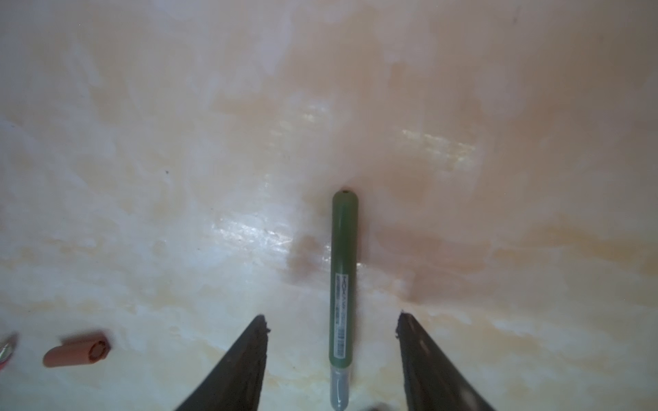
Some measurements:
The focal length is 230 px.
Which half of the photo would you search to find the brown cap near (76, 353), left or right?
left
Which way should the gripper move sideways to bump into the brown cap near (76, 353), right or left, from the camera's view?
left
